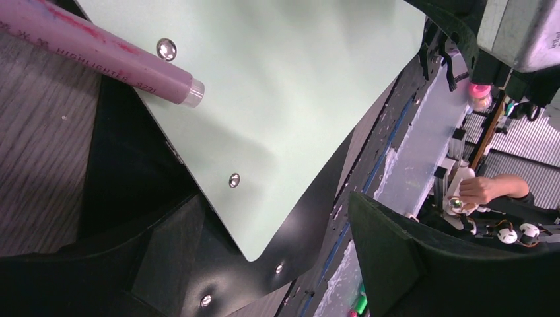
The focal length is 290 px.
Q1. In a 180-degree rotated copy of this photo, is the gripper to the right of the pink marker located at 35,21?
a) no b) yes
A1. a

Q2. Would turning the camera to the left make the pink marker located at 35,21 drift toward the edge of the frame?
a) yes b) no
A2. b

